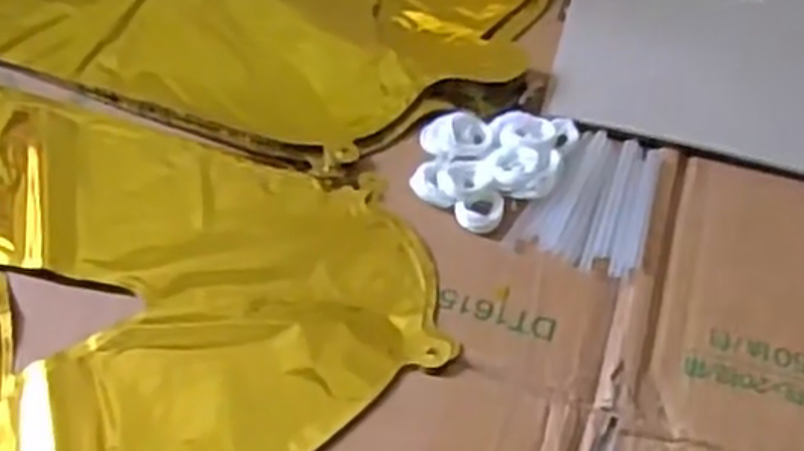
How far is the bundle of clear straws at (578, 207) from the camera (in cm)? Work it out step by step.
Opposite edges: (632, 139), (583, 268)
True span ≈ 6.9 cm
Apparent span = √((632 - 583)² + (268 - 139)²) = 138 px
Focal length ≈ 1000 px
Distance = focal length × true span / apparent span = 1000 × 6.9 / 138 = 50.0 cm
